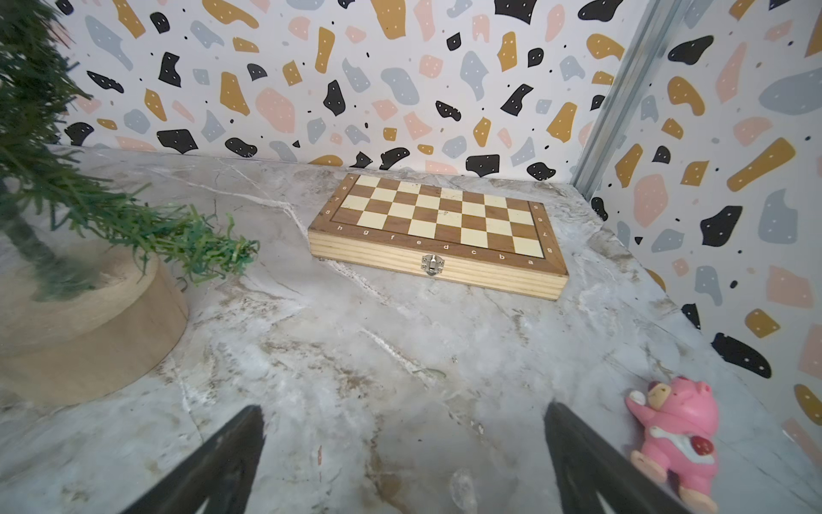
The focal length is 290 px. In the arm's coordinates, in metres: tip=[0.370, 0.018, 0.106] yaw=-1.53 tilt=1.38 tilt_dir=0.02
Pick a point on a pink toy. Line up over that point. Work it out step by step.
Pink toy: pixel (677, 418)
Going straight down, the gripper lands at: (393, 508)
Error right in the picture ≈ 0.166 m
Error up in the picture ≈ 0.037 m
Picture right, in the arm's axes = (cos(yaw), sin(yaw)) = (cos(-1.53), sin(-1.53)) = (0.041, -0.999)
Picture up, in the arm's axes = (-sin(yaw), cos(yaw)) = (0.999, 0.041)
Move = error right × picture right + error up × picture up = 0.166 × (0.041, -0.999) + 0.037 × (0.999, 0.041) = (0.044, -0.164) m
Target = tip + move = (0.370, 0.018) + (0.044, -0.164) = (0.414, -0.146) m
Distance to move = √(0.044² + (-0.164)²) = 0.170 m
Lined up already (within 0.02 m)? 0.170 ≥ 0.02, so no
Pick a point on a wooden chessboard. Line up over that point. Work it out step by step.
Wooden chessboard: pixel (386, 222)
Going straight down, the gripper lands at: (393, 508)
Error right in the picture ≈ -0.017 m
Error up in the picture ≈ 0.204 m
Picture right, in the arm's axes = (cos(yaw), sin(yaw)) = (cos(-1.53), sin(-1.53)) = (0.041, -0.999)
Picture up, in the arm's axes = (-sin(yaw), cos(yaw)) = (0.999, 0.041)
Move = error right × picture right + error up × picture up = -0.017 × (0.041, -0.999) + 0.204 × (0.999, 0.041) = (0.203, 0.025) m
Target = tip + move = (0.370, 0.018) + (0.203, 0.025) = (0.573, 0.043) m
Distance to move = √(0.203² + 0.025²) = 0.205 m
Lined up already (within 0.02 m)? 0.205 ≥ 0.02, so no
